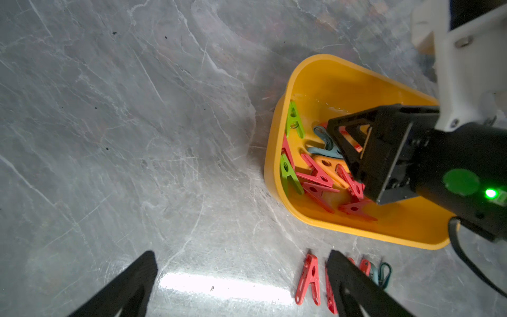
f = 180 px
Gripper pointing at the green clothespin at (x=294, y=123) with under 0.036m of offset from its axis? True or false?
false
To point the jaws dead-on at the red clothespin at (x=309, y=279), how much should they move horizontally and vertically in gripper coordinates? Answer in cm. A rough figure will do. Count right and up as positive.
[8, -13]
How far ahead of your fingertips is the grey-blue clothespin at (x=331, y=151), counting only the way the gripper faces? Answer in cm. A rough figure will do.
16
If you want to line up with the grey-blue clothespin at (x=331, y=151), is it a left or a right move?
right
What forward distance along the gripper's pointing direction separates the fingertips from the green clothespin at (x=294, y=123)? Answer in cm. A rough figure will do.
17
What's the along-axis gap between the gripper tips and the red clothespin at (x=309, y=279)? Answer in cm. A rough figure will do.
7
